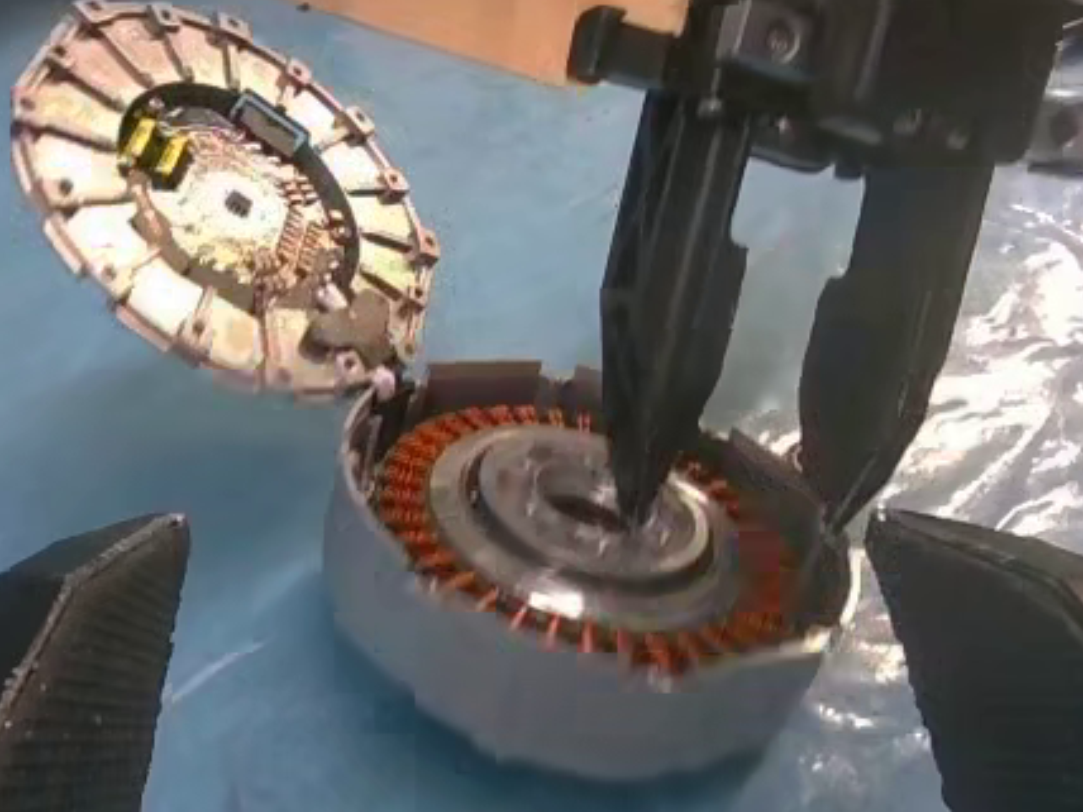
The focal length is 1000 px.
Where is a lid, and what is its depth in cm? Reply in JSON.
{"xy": [231, 203], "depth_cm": 20.8}
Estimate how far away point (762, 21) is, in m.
0.142
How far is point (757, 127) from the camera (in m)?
0.157
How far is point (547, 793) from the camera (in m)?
0.177
